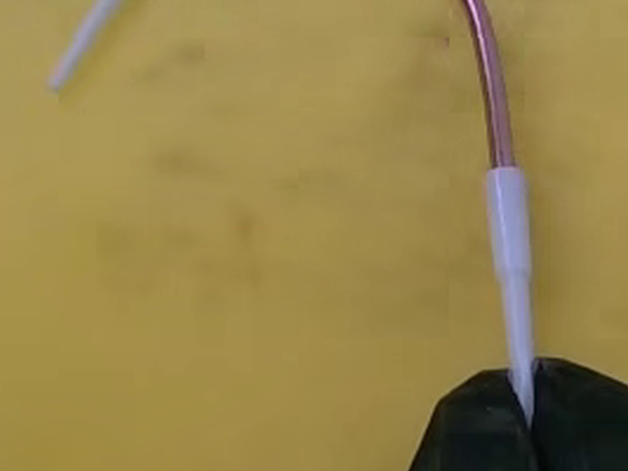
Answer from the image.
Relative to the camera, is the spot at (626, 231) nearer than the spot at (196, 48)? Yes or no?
yes
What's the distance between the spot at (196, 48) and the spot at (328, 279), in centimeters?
4.9
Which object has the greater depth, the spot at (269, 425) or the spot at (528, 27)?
spot at (528, 27)
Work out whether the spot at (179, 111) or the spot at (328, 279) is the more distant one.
spot at (179, 111)
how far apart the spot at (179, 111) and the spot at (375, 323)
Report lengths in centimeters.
4.8
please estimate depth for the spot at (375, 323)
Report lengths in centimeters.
11.6
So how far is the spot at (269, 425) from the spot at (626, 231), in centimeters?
5.2
